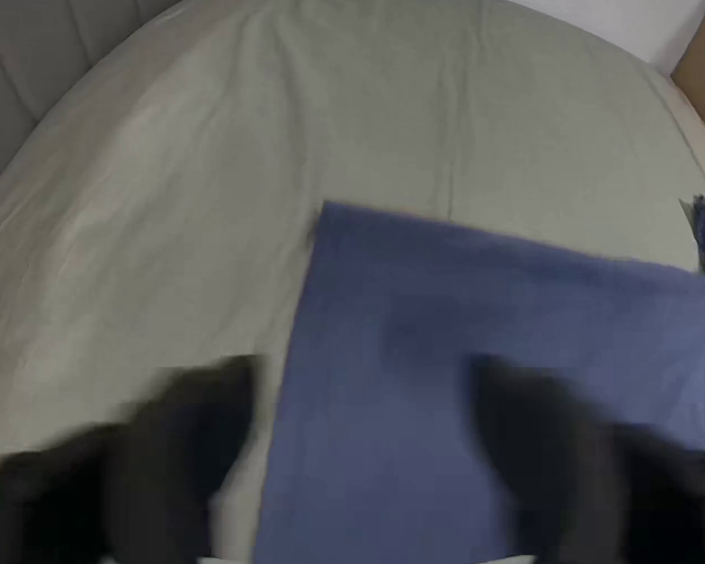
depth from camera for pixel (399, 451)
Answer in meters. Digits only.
0.169
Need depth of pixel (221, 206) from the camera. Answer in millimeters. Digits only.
226
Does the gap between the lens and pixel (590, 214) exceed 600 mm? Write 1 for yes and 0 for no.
0
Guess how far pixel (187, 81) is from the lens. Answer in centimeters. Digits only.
29.1
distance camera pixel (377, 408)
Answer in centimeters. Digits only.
17.9
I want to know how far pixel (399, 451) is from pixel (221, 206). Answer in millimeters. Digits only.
208
